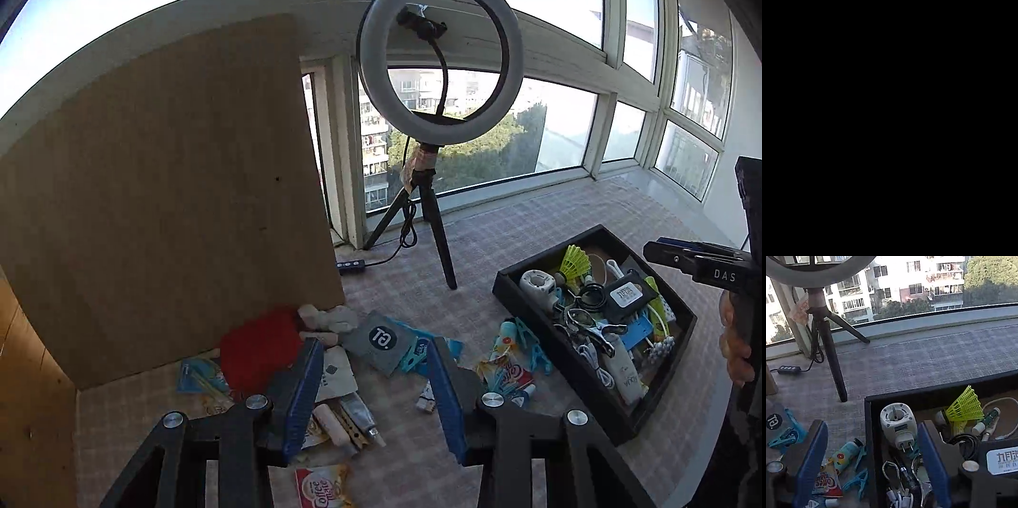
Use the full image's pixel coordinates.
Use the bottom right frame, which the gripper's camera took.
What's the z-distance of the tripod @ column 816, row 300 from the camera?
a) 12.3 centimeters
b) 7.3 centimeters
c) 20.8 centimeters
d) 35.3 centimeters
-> d)
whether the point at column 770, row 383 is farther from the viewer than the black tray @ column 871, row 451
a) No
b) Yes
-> b)
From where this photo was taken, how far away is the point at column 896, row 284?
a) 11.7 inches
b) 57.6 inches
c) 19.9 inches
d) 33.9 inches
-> c)
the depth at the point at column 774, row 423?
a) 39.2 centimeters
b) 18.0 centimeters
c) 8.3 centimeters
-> a)
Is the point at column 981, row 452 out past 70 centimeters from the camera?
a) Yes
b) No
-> b)
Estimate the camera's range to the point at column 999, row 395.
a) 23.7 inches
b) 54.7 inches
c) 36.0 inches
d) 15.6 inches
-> d)
